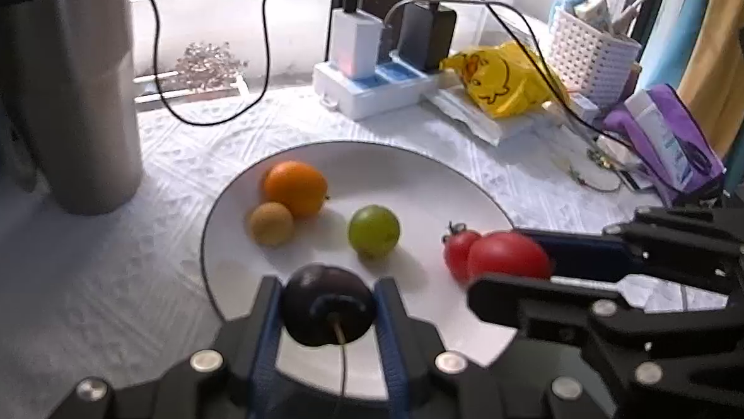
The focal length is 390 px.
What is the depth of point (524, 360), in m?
0.177
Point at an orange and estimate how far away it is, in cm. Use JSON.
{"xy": [297, 186], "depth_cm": 22.2}
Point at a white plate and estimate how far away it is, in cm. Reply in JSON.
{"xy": [427, 194], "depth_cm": 25.1}
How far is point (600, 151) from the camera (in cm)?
33.3
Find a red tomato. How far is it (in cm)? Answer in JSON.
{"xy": [515, 254], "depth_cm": 12.2}
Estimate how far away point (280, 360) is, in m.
0.147
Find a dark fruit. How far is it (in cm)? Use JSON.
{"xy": [322, 297], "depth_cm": 10.8}
